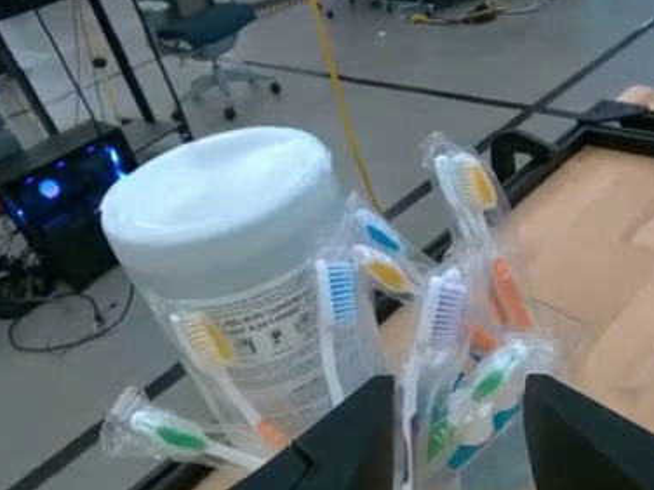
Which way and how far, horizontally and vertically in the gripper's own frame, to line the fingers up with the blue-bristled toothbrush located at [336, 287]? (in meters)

In gripper coordinates, pointing the fingers straight at the blue-bristled toothbrush located at [336, 287] calls for a shift of 0.039 meters left and 0.022 meters down.

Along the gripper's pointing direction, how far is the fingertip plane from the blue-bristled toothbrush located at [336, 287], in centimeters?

Ignoring sideways offset, the blue-bristled toothbrush located at [336, 287] is ahead of the fingertips along the approach axis by 12.7 centimeters.

